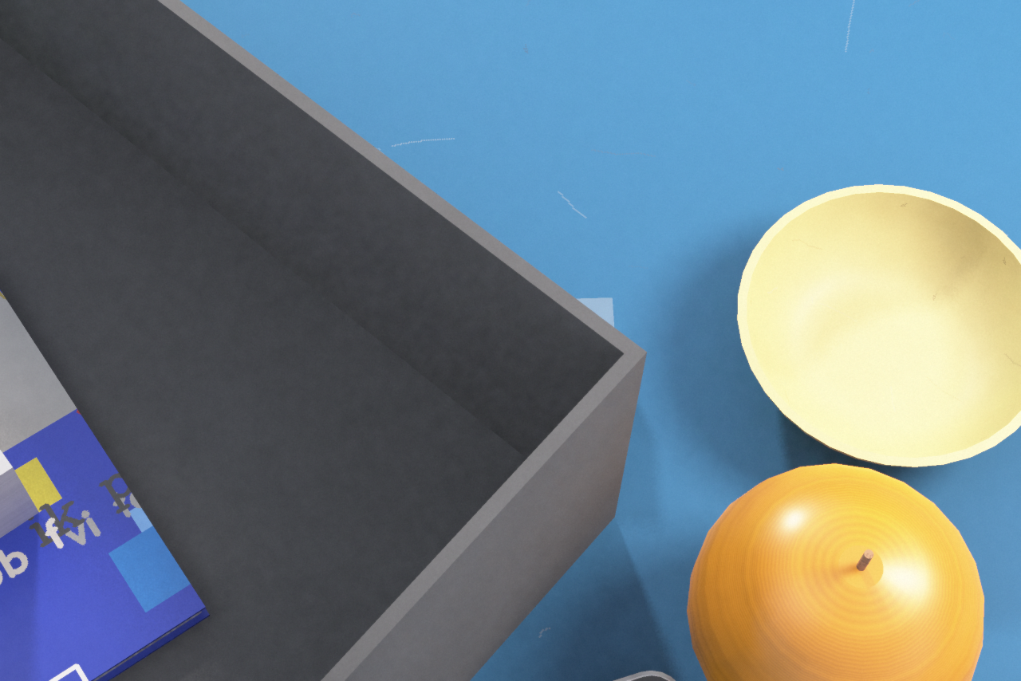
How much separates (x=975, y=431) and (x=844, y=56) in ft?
0.53

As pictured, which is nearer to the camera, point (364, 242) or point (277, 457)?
point (364, 242)

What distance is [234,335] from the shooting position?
546mm

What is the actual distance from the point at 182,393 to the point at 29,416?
0.05 m

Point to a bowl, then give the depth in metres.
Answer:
[887,324], 0.550 metres

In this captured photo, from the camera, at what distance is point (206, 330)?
54.7cm

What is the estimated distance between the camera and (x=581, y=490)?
45.5 centimetres

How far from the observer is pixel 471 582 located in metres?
0.42

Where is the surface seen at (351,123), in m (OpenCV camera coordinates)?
(-0.058, -0.078, 0.588)

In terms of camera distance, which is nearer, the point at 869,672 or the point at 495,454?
the point at 869,672

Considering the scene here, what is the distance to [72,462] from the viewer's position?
51.5cm

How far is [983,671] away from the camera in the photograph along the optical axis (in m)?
0.50

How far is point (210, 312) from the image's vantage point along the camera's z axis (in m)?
0.55

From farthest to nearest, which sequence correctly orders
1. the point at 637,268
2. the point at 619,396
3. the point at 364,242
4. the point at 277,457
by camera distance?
the point at 637,268 → the point at 277,457 → the point at 364,242 → the point at 619,396

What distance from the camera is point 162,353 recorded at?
1.781 ft

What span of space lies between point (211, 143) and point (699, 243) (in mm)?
171

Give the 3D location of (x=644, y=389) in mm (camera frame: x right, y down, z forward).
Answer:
(45, 16, 542)

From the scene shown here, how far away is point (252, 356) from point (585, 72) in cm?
16.4
